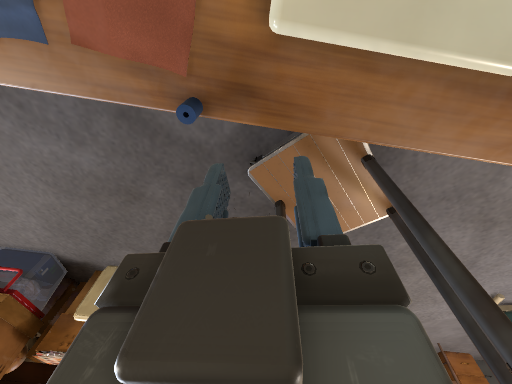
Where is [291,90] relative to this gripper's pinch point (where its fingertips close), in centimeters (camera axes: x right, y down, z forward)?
(4.7, -13.2, 13.7)

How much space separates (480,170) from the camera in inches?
46.79

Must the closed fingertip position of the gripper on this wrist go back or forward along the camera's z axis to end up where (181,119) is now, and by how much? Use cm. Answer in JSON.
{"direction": "forward", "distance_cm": 12.9}

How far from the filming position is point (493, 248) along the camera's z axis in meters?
1.588

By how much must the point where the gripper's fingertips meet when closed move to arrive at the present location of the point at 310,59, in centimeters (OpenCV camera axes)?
(6.8, -16.1, 11.3)

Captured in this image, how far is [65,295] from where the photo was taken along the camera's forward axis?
2085mm

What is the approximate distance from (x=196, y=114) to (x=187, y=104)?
0.016m

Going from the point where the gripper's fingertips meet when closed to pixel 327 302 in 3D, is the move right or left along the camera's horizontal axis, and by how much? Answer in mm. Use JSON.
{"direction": "right", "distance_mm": 17}

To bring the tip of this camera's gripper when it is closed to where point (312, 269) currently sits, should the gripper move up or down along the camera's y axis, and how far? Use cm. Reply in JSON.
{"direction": "down", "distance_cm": 3.7}

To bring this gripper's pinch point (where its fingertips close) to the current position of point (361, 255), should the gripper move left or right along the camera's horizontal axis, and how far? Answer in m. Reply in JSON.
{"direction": "right", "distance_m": 0.031}

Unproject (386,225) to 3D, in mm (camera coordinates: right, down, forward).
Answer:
(940, 241, 1491)

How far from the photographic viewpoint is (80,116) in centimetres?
110.1

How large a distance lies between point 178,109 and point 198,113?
28mm

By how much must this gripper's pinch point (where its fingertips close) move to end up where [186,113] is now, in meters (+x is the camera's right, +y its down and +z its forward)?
(-0.102, -0.099, 0.136)

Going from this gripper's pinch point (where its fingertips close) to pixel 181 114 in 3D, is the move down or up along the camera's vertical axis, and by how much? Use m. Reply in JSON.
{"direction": "up", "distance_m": 0.093}

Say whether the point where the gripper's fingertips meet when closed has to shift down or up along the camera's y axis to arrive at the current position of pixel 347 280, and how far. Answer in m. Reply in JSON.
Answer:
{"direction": "down", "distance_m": 0.039}

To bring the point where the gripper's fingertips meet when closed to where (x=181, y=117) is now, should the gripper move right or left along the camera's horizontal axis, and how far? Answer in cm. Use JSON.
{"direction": "left", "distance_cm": 10.6}

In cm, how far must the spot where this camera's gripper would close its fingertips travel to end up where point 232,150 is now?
105.8

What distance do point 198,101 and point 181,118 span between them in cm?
4.0

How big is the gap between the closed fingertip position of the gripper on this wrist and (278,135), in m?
1.009
